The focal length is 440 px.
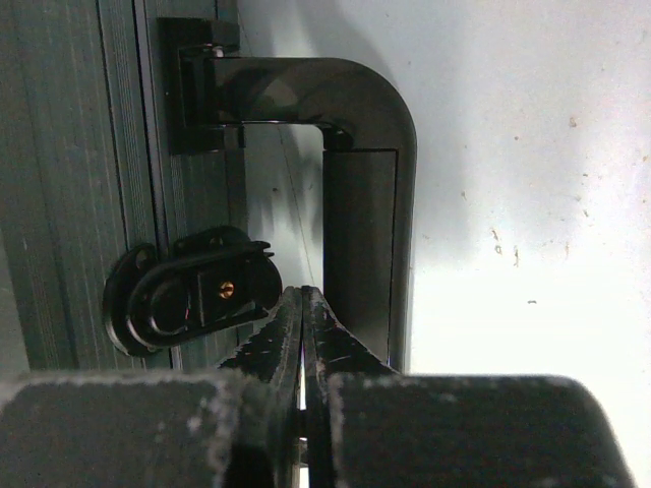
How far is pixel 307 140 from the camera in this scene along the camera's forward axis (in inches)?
6.04

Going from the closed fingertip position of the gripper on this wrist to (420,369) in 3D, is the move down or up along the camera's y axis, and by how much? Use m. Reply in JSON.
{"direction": "down", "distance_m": 0.026}

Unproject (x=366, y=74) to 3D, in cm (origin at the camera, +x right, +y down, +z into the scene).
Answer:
(1.1, -4.7, 12.1)

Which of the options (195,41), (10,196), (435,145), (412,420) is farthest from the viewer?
(435,145)

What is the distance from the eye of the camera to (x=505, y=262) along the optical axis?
13.3 centimetres

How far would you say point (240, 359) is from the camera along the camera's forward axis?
0.08m

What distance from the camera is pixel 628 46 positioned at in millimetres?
108

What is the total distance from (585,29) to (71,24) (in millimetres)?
122

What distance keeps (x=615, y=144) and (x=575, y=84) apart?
1.8 centimetres

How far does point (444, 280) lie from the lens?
0.14 m

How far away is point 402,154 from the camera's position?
0.13m

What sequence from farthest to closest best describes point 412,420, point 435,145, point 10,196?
1. point 435,145
2. point 10,196
3. point 412,420

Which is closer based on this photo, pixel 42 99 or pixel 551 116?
pixel 42 99

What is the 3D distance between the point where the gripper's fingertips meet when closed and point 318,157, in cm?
4.8

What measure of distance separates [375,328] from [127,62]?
0.10 m

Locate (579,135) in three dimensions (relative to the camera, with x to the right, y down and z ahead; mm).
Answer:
(66, -28, 117)

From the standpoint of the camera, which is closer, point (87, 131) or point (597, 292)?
point (87, 131)

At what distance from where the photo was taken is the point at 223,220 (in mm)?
149

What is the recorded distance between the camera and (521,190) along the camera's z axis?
0.415 ft

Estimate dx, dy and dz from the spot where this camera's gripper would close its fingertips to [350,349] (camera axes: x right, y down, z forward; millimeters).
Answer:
(13, 4, -58)

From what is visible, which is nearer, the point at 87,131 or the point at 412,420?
the point at 412,420

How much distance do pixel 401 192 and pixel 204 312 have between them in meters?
0.07

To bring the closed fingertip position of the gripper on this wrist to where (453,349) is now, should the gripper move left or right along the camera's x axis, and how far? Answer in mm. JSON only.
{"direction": "right", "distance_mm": 50}

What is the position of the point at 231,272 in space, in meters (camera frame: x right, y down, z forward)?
(-0.030, 0.009, 0.137)

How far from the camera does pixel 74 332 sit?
0.10 metres

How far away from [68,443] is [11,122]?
8.3cm
